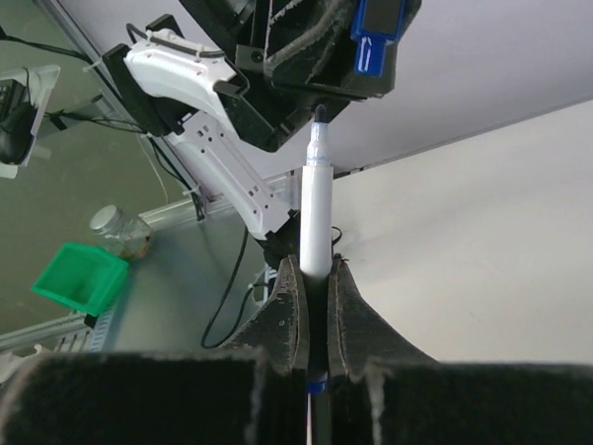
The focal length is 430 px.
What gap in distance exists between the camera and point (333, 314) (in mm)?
95

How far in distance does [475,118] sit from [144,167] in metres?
0.76

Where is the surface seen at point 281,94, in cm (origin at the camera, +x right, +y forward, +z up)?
(-1.1, 32.8, 9.9)

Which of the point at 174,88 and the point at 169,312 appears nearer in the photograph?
the point at 174,88

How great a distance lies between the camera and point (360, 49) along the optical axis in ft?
0.42

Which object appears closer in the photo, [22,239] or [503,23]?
[503,23]

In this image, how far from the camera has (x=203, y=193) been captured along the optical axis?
99.5 cm

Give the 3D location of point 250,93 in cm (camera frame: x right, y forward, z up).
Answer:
(-3.4, 32.3, 9.7)

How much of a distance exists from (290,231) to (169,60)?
289 mm

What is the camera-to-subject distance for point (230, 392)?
0.03 m

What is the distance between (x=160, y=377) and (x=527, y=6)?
2.891 feet

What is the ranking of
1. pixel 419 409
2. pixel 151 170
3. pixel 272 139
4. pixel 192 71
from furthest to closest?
pixel 151 170 > pixel 192 71 > pixel 272 139 > pixel 419 409

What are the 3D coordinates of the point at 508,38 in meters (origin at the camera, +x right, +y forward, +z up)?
(0.390, 0.748, 0.337)

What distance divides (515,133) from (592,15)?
23.8 cm

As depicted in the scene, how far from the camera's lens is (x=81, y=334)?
86.8 cm

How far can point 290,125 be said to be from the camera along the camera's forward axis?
0.35 meters

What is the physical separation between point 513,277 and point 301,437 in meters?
0.61

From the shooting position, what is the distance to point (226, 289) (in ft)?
2.62

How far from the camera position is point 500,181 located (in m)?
0.72

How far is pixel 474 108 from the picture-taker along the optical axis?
0.85 meters

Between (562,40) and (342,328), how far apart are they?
35.22 inches

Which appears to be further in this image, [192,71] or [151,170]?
[151,170]

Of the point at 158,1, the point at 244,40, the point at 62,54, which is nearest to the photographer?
the point at 244,40
